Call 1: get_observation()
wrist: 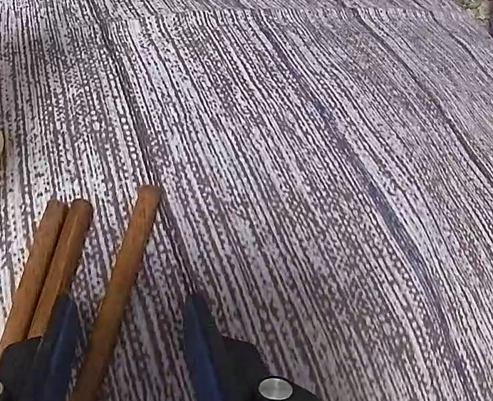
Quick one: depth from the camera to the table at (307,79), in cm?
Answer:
20.9cm.
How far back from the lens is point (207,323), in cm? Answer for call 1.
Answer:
10.0cm.
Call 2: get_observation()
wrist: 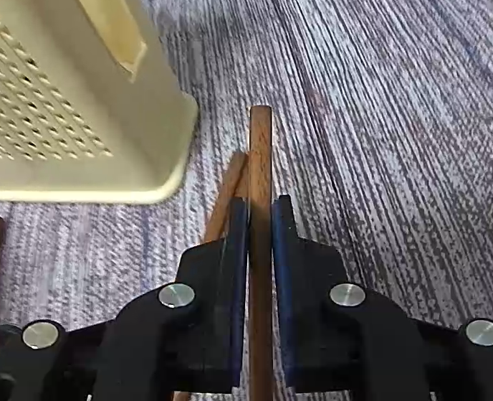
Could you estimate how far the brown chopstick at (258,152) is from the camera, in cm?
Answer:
14.0cm.
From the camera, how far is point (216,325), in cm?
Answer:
7.8cm.
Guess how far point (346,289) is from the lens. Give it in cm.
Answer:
8.0cm.
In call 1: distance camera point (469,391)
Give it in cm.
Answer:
13.2cm.
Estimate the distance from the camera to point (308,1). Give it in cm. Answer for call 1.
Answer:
26.1cm.
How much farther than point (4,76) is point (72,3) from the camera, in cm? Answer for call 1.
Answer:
4.2cm.
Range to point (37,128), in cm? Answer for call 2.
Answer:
15.6cm.
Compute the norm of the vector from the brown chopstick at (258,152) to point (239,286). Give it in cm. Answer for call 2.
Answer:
6.3cm.
